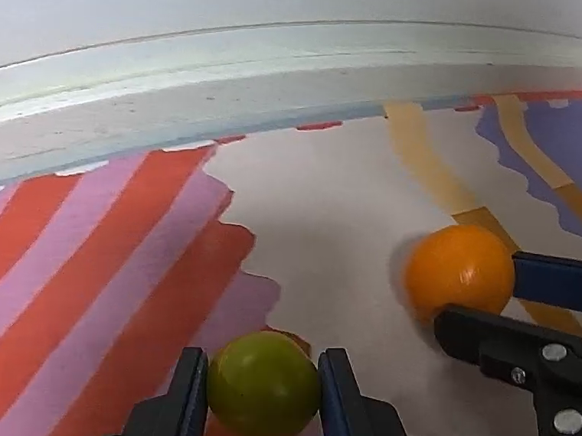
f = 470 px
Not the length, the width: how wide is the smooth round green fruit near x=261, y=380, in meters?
0.03
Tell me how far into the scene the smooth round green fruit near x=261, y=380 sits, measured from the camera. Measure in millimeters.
104
